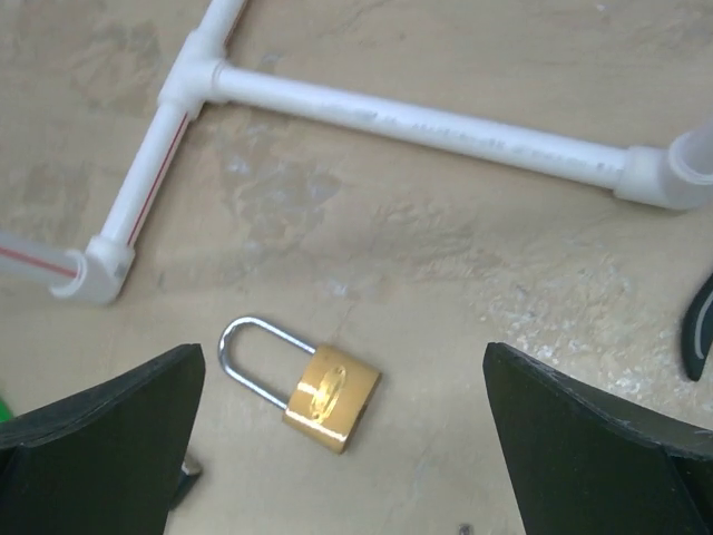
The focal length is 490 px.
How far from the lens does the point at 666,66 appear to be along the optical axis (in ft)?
1.102

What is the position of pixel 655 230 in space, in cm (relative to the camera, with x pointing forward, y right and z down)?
(30.7, 18.9, -2.3)

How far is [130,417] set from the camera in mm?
95

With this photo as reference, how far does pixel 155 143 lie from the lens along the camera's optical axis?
37.6 cm

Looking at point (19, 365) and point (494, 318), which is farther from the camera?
point (19, 365)

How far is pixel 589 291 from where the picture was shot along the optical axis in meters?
0.305

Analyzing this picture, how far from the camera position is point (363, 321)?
1.081ft

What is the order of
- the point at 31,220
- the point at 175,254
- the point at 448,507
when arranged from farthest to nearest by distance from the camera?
the point at 31,220, the point at 175,254, the point at 448,507

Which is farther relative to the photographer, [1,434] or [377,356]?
[377,356]

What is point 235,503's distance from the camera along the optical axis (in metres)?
0.313

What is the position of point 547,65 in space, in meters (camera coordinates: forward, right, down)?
(0.355, 0.139, -0.147)

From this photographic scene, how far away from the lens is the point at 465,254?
0.328 m

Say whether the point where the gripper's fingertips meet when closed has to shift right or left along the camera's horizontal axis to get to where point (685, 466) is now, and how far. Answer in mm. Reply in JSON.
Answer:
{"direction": "right", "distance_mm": 48}

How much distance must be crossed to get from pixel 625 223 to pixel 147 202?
0.343 metres

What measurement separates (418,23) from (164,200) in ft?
0.818

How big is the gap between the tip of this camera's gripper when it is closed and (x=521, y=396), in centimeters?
5.5

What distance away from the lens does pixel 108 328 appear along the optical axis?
37.0cm

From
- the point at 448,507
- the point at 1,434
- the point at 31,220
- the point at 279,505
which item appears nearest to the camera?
the point at 1,434

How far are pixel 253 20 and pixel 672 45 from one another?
0.329 meters

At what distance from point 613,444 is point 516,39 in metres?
0.359

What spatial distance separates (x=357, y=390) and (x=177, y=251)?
0.182 m

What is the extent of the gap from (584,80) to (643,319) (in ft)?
0.565

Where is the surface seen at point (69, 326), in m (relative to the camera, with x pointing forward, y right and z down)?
(0.378, -0.229, 0.047)

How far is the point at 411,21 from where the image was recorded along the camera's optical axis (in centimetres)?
39.1

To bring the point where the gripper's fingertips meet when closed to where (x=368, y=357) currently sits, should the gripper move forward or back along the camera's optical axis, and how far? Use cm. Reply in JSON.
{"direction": "forward", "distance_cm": 17.5}

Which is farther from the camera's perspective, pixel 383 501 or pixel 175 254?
pixel 175 254

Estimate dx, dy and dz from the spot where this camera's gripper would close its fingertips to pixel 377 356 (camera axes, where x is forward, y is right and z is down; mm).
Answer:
(173, 18, 31)
